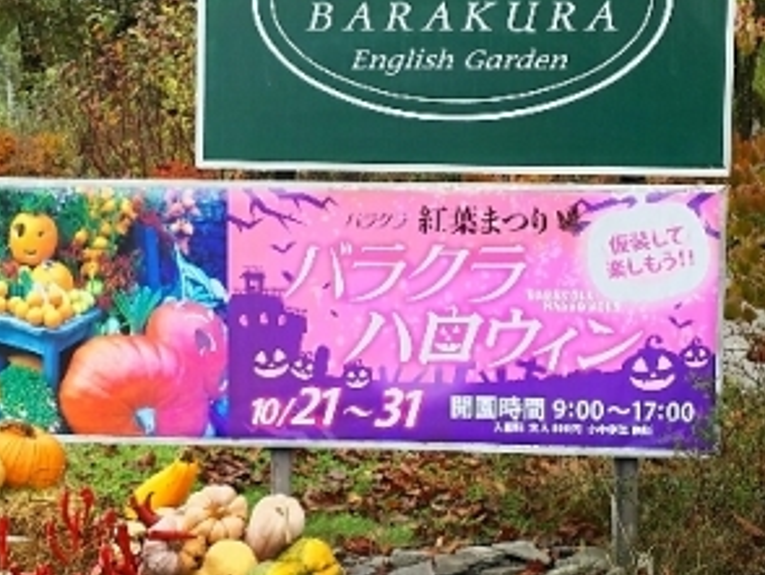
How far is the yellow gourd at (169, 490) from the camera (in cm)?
475.0
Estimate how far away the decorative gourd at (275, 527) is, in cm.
426.6
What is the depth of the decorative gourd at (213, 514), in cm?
430.9
